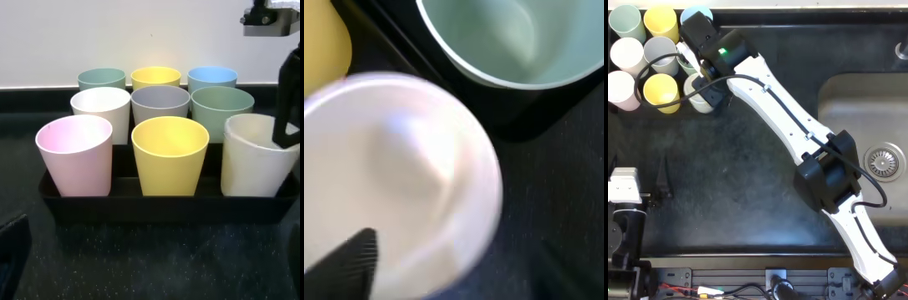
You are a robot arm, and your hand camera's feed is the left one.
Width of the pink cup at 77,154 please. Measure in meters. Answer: 0.067 m
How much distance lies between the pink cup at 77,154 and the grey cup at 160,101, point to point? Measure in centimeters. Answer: 17.0 cm
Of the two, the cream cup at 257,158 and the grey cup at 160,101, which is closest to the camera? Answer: The cream cup
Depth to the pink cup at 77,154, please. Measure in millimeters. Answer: 241 mm
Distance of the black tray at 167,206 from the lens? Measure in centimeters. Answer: 26.5 cm
